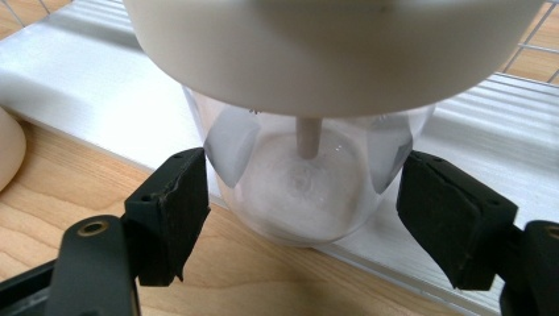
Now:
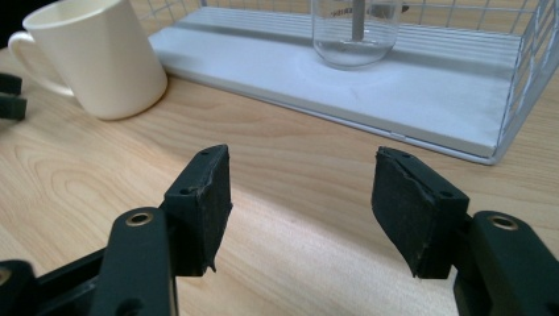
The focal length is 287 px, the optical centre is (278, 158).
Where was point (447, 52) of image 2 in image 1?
[477, 114]
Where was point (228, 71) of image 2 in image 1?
[134, 136]
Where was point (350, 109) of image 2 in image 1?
[355, 248]
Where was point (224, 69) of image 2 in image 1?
[128, 128]
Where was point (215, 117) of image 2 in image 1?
hidden
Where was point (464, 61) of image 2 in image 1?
[506, 136]
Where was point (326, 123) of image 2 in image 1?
[309, 250]
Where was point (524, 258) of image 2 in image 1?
on the gripper
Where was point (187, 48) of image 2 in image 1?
[65, 72]
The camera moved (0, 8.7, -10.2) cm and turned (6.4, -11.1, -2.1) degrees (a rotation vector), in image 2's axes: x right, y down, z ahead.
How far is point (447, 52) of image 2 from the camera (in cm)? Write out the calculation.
In image 1: (477, 114)
Lens distortion: small
Corrected for the turn = (477, 114) rotated by (-6.4, 11.1, 2.1) degrees = (572, 151)
Shift in x = 572 - 447 = 125 px
Pixels from centre = 572 - 278 = 294 px
Depth = (focal length * move right - pixels from centre * move ahead) / shift = (287 * 0 - 294 * (-10.2)) / 125 = (0 - (-2998.8)) / 125 = 2998.8 / 125 = 24.0 cm
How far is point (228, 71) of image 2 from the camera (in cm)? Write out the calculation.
In image 1: (134, 136)
Lens distortion: small
Corrected for the turn = (134, 136) rotated by (-6.4, 11.1, 2.1) degrees = (199, 165)
Shift in y = 165 - 71 = 94 px
Pixels from centre = 165 - 158 = 7 px
Depth = (focal length * move down - pixels from centre * move ahead) / shift = (287 * 8.7 - 7 * (-10.2)) / 94 = (2496.9 - (-71.4)) / 94 = 2568.3 / 94 = 27.3 cm
